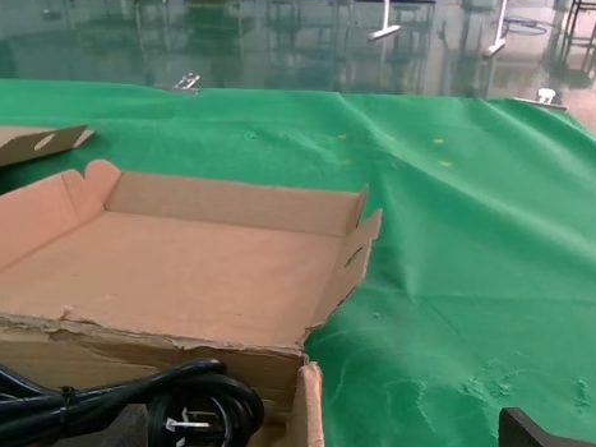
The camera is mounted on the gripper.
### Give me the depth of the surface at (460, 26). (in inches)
about 140.8in

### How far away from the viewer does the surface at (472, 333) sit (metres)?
about 0.317m

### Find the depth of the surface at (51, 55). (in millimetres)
about 3256mm

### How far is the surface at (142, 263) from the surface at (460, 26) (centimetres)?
about 375.9cm

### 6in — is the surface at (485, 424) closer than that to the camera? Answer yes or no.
no

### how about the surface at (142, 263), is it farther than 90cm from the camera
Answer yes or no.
no

